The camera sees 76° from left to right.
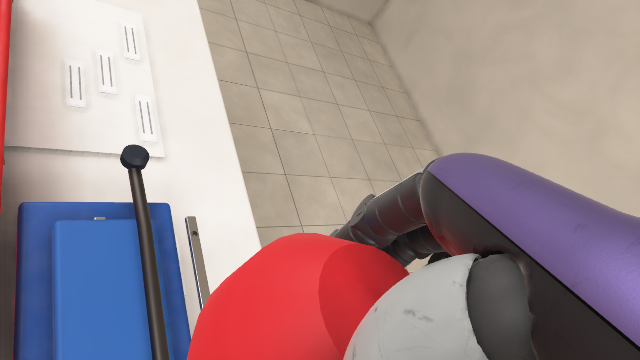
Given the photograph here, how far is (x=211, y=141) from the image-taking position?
0.969 meters

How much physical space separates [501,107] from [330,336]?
2.889 meters

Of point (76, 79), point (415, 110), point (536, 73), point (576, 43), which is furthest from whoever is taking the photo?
point (415, 110)

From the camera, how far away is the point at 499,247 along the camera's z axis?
128mm

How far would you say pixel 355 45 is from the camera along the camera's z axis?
3.396 meters

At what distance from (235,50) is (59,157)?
1868 mm

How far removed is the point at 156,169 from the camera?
846 millimetres

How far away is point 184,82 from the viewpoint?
1028 mm

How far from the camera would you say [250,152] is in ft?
6.778

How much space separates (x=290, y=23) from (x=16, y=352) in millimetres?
2853

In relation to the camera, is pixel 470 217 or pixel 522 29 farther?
pixel 522 29

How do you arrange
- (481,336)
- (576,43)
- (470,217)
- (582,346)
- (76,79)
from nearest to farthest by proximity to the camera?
(582,346)
(481,336)
(470,217)
(76,79)
(576,43)

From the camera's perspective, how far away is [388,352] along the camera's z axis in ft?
0.417

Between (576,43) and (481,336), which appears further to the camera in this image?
(576,43)

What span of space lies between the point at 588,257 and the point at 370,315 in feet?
0.229

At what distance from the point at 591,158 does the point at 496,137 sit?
59.1cm

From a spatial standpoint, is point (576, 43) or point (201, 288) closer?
point (201, 288)

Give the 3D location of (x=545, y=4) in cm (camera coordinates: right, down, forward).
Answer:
(140.1, -109.1, 255.0)

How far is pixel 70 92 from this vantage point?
0.823 m

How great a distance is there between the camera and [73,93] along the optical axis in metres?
0.826

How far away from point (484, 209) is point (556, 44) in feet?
9.328

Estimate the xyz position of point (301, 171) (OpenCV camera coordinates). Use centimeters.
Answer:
(-9.9, -4.5, 219.4)

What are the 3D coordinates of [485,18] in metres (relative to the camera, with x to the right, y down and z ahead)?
(1.157, -1.129, 2.869)
